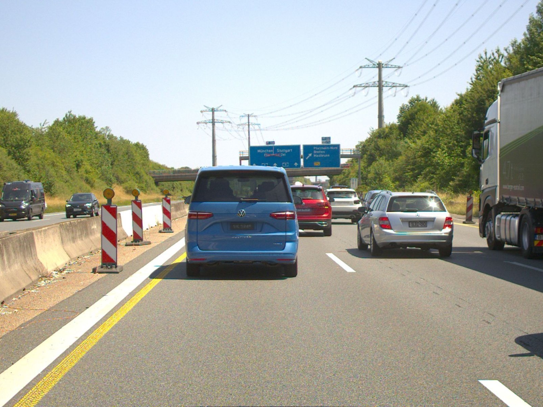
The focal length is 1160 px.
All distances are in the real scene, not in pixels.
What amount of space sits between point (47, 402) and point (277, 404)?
1.63 m

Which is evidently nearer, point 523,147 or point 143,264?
point 143,264

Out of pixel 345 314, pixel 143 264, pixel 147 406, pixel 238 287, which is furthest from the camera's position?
pixel 143 264

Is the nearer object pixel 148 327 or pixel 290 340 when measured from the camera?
pixel 290 340

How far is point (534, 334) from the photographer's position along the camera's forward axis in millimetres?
12124

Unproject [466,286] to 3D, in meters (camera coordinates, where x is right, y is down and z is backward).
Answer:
(2.98, 1.27, -17.85)

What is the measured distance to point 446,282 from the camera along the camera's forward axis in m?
18.6

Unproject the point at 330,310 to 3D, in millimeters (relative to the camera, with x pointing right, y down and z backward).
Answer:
(734, 1321, -14468)

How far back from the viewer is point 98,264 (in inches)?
893

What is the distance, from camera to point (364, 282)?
1874cm

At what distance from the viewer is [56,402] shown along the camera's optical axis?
8.27 m

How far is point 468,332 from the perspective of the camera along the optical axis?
479 inches

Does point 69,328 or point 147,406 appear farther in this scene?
point 69,328

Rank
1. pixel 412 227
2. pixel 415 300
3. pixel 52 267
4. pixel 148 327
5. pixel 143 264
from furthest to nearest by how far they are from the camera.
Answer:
pixel 412 227, pixel 143 264, pixel 52 267, pixel 415 300, pixel 148 327

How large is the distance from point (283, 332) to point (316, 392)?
3538mm

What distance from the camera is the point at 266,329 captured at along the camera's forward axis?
12409mm

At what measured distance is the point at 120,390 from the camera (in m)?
8.66

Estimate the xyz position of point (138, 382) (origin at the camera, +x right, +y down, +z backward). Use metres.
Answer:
(-1.03, 1.38, -9.00)

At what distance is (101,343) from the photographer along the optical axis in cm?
1134

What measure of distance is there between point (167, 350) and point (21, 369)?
167 centimetres

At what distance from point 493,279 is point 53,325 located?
8.72 metres

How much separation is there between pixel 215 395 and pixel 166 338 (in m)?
3.20

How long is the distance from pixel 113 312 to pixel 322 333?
10.5 feet
